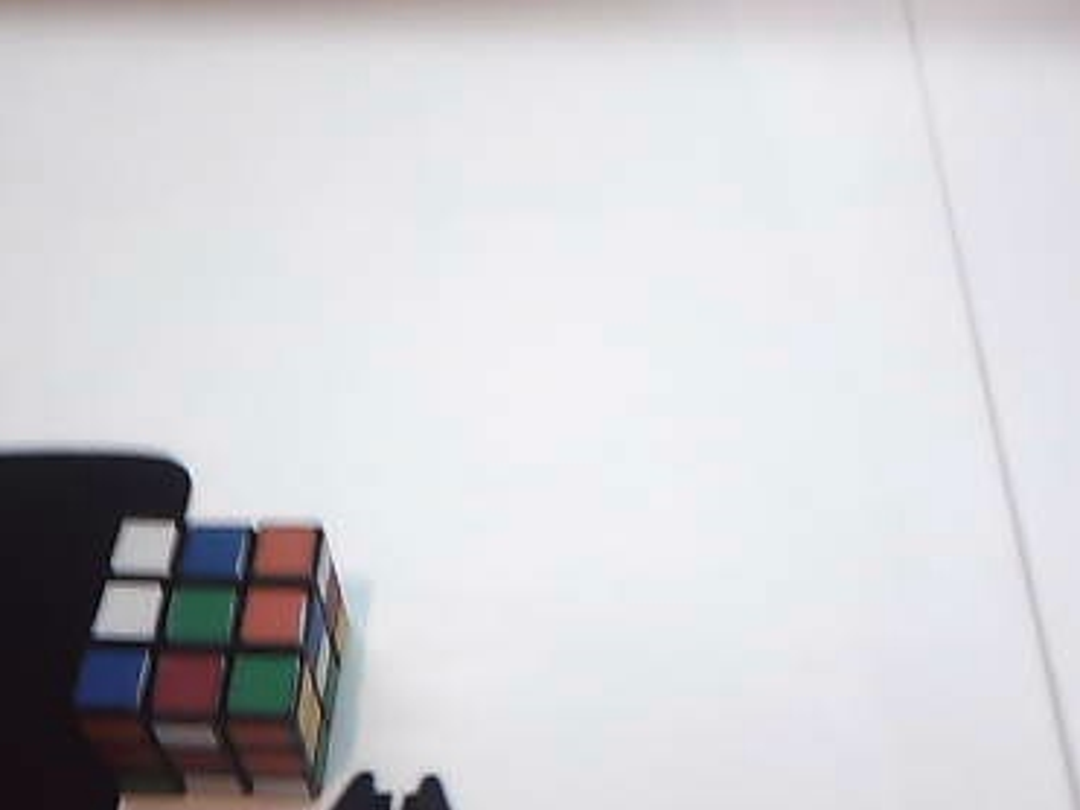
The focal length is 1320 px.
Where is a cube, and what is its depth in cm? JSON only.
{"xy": [213, 651], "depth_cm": 33.8}
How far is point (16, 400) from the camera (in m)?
0.460
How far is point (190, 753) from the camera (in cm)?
34.7
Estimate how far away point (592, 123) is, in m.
0.549
